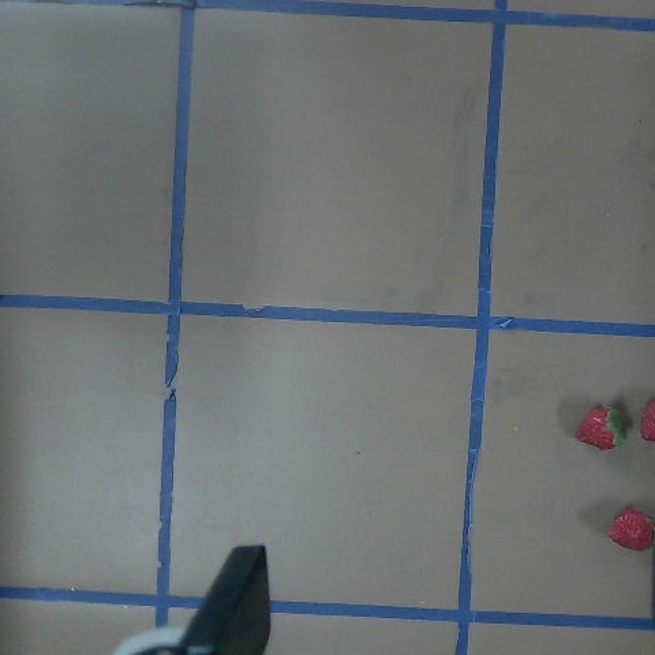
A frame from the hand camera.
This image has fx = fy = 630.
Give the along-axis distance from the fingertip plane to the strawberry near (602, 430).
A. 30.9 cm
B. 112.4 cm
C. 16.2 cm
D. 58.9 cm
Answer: A. 30.9 cm
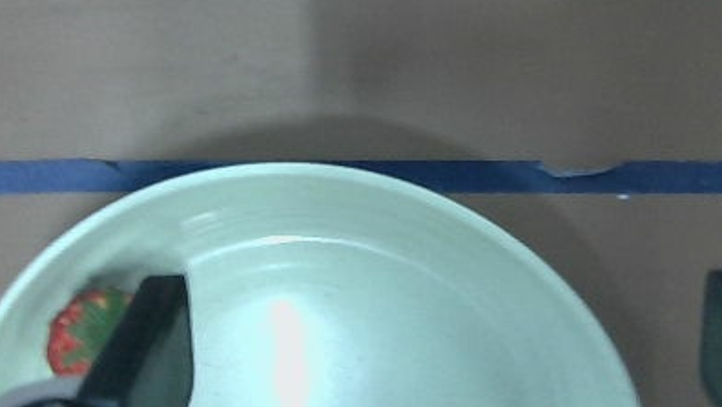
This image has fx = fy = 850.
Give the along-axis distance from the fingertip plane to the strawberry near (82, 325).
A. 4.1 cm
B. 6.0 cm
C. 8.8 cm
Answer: B. 6.0 cm
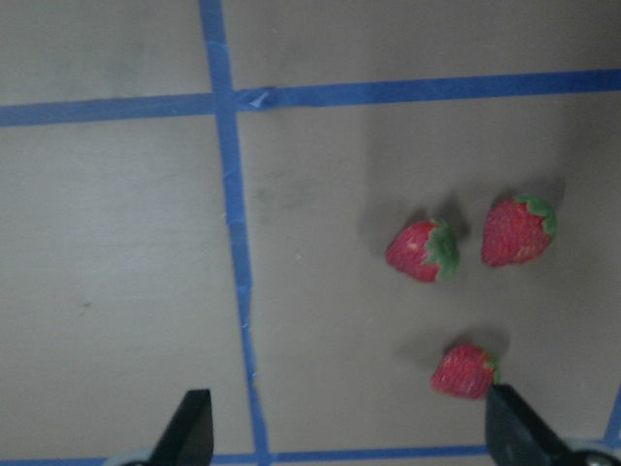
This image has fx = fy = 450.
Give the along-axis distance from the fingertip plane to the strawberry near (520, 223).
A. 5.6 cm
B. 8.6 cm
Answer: A. 5.6 cm
